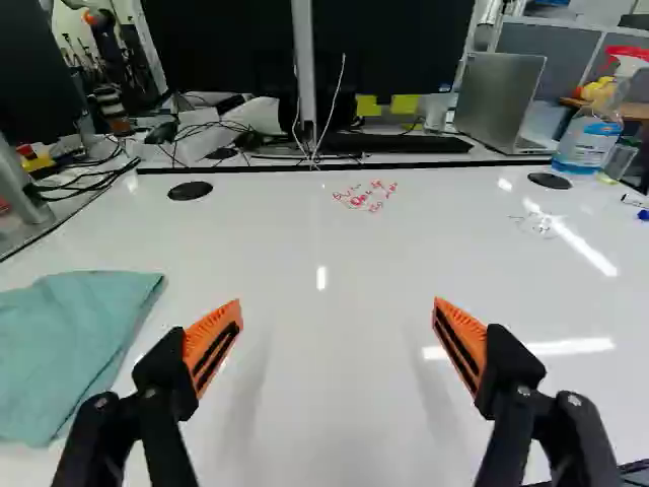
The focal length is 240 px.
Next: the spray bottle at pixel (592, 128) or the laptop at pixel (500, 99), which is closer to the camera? The spray bottle
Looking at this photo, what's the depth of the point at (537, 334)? 0.266 m
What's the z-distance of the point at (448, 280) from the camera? 0.328 m
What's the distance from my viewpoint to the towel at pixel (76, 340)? 0.232 m
